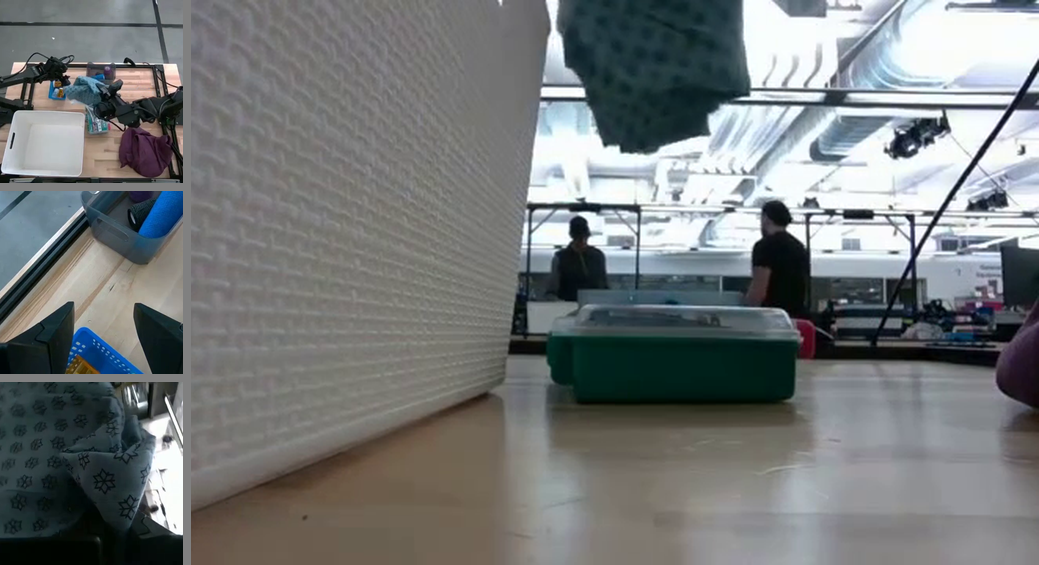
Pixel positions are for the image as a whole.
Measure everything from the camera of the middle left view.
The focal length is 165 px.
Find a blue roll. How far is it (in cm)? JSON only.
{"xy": [164, 212], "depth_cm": 23.3}
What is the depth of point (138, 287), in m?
0.261
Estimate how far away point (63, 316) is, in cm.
8.1
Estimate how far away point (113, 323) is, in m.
0.245
